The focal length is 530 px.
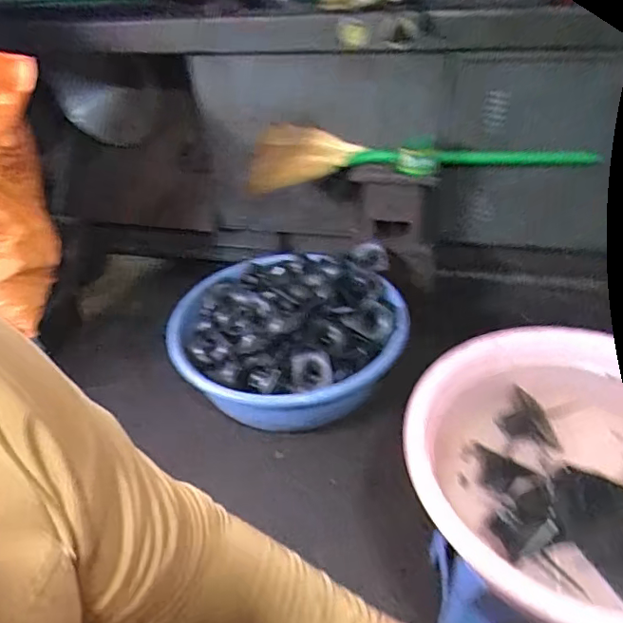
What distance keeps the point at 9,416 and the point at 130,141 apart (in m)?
2.104

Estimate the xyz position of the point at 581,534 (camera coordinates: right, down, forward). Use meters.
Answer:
(0.330, 0.272, 0.654)

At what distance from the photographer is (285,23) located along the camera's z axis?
5.209 feet

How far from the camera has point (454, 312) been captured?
1822mm

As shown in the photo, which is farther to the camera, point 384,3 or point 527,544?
point 384,3

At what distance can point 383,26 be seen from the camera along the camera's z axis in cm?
150.1

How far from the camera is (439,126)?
1727 millimetres

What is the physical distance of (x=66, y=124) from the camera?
204.5cm

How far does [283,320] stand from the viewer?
1.330m

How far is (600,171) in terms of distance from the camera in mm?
1519

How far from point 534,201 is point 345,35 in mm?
737

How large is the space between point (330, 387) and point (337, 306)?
246mm

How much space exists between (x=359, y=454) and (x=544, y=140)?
1.243 m

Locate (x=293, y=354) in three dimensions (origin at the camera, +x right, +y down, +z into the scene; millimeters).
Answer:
(-43, 106, 1313)

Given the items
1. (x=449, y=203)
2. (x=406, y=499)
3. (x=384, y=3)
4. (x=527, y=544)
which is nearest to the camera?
(x=527, y=544)

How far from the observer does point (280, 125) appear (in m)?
1.807

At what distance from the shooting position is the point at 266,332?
1333mm

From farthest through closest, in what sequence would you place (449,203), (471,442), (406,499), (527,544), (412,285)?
1. (412,285)
2. (449,203)
3. (406,499)
4. (471,442)
5. (527,544)

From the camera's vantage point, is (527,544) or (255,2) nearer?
(527,544)

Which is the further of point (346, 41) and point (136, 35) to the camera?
point (136, 35)

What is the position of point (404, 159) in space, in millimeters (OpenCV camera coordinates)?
(267, -440, 1543)

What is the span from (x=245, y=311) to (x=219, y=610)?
1117 mm

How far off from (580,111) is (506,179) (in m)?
0.414
